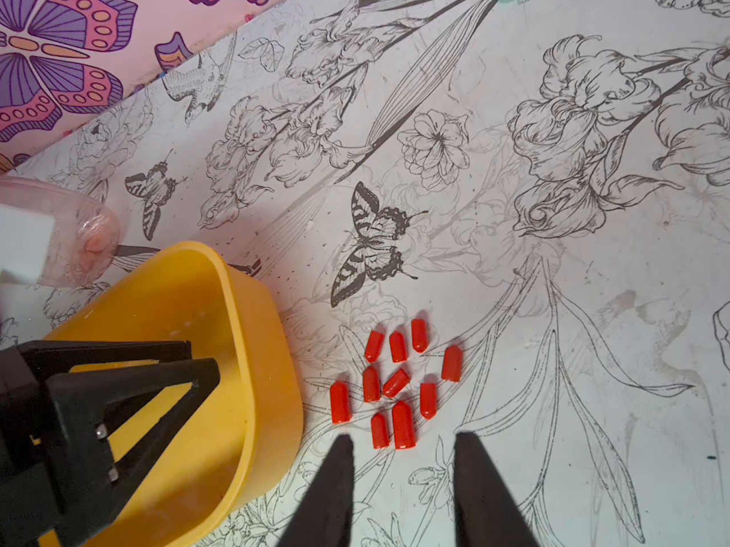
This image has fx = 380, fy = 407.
need to line the fingers up with the yellow tray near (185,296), which way, left or right? Left.
What's the forward offset of the yellow tray from the fingertips along the tool axis? 0.175 metres.
